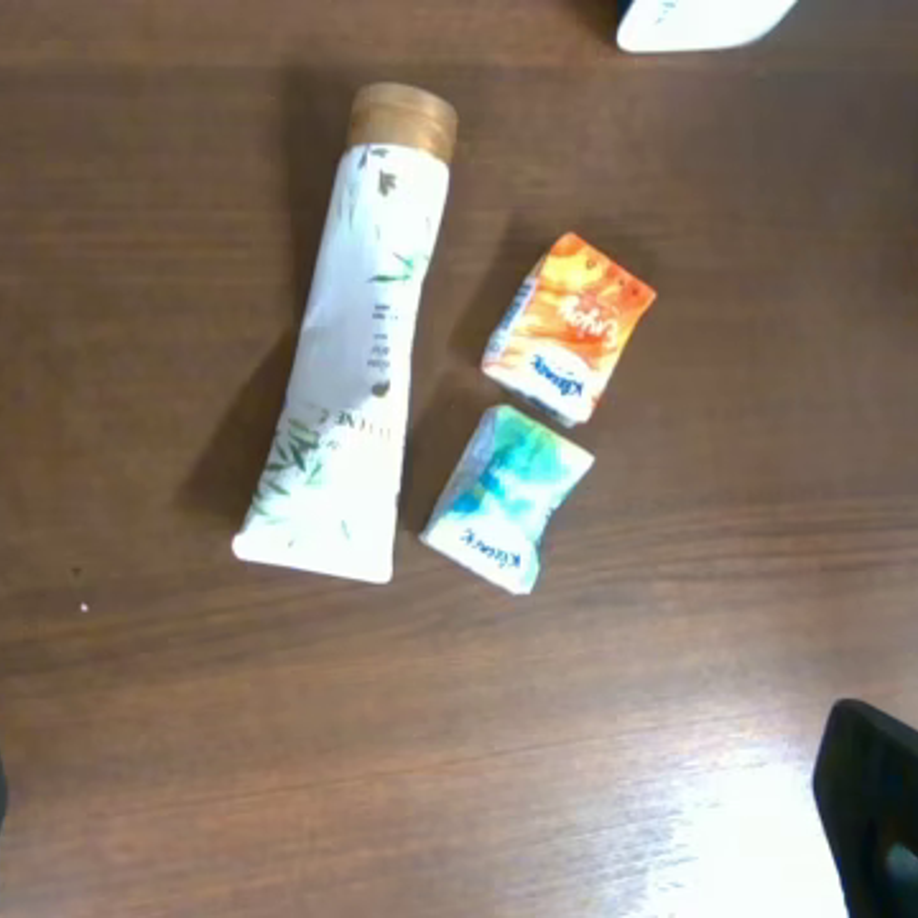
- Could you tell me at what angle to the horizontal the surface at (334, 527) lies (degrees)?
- 23°
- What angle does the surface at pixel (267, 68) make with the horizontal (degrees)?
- 0°
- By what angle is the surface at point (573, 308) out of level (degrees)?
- 16°
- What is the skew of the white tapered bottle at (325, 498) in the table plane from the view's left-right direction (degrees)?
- 79°
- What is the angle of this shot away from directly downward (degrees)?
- 16°
